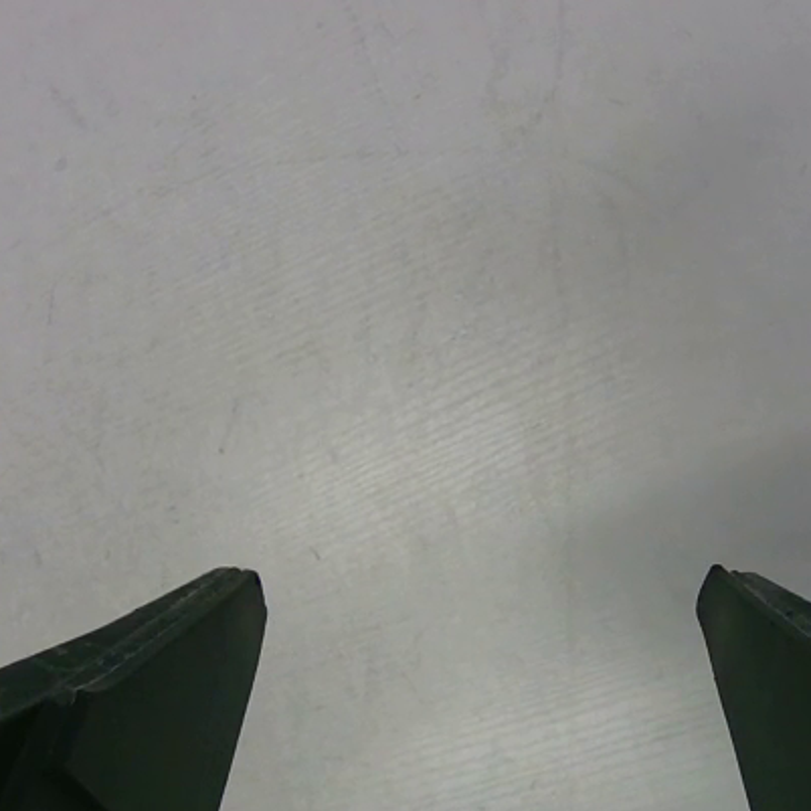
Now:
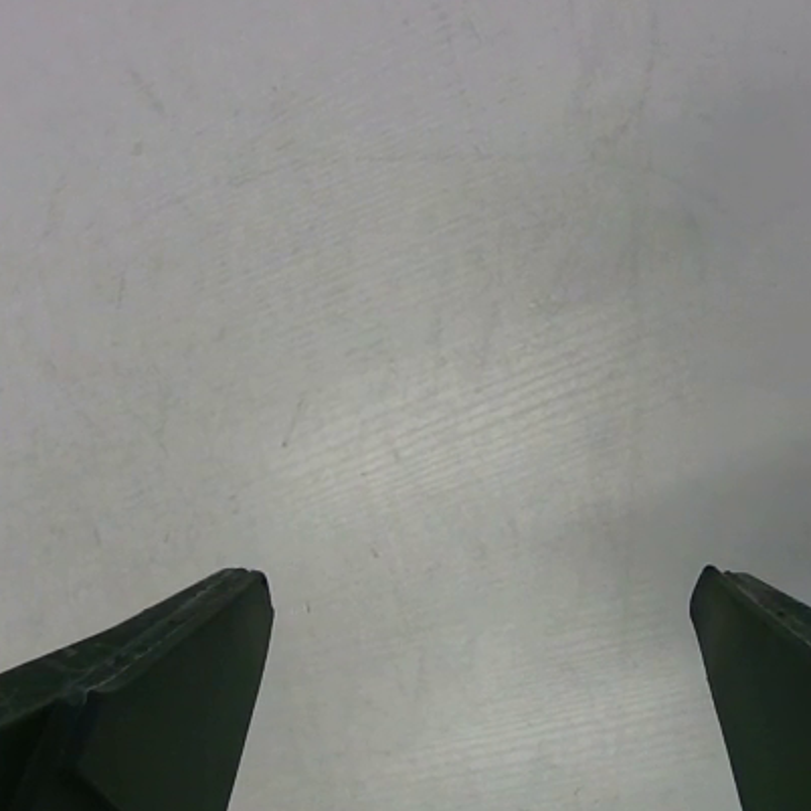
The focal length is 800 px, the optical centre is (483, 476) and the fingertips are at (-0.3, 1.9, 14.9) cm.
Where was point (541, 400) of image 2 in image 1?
[473, 391]
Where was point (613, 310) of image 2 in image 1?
[539, 296]
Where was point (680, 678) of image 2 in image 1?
[629, 661]
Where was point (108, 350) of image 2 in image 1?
[40, 368]
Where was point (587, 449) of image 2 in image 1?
[522, 437]
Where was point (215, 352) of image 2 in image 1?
[148, 363]
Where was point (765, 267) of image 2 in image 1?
[685, 246]
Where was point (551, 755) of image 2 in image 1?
[505, 749]
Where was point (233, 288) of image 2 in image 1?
[163, 297]
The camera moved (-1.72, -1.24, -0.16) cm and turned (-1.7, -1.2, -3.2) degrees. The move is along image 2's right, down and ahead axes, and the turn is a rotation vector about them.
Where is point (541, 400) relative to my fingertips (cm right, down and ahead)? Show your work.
In image 1: (473, 391)
Lens distortion: small
Without the rotation = (473, 391) rotated by (1.7, 1.2, 3.2) degrees = (495, 367)
Disparity in x = 495 − 541 = -46 px
Pixels from centre = 495 − 483 = 12 px
Depth = (focal length × move right − pixels from centre × move ahead) / disparity = (800 × (-1.72) − 12 × (-0.16)) / (-46) = (-1376 − (-1.92)) / (-46) = -1374.08 / (-46) = 29.9 cm
Right of the camera = (x − centre x) × depth / focal length = (541 − 483) × 29.9 / 800 = 2.2 cm
Down from the camera = (y − centre y) × depth / focal length = (400 − 476) × 29.9 / 800 = -2.8 cm
Offset = (right, down, depth) − fingertips = (2.2, -2.8, 29.9) − (-0.3, 1.9, 14.9) = (2.5, -4.7, 15.0) cm
Between the fingers? no
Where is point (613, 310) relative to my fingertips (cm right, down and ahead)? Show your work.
In image 1: (539, 296)
Lens distortion: small
Without the rotation = (539, 296) rotated by (1.7, 1.2, 3.2) degrees = (567, 274)
Disparity in x = 567 − 613 = -46 px
Pixels from centre = 567 − 483 = 84 px
Depth = (focal length × move right − pixels from centre × move ahead) / disparity = (800 × (-1.72) − 84 × (-0.16)) / (-46) = (-1376 − (-13.44)) / (-46) = -1362.56 / (-46) = 29.6 cm
Right of the camera = (x − centre x) × depth / focal length = (613 − 483) × 29.6 / 800 = 4.8 cm
Down from the camera = (y − centre y) × depth / focal length = (310 − 476) × 29.6 / 800 = -6.1 cm
Offset = (right, down, depth) − fingertips = (4.8, -6.1, 29.6) − (-0.3, 1.9, 14.9) = (5.1, -8.0, 14.7) cm
Between the fingers? no
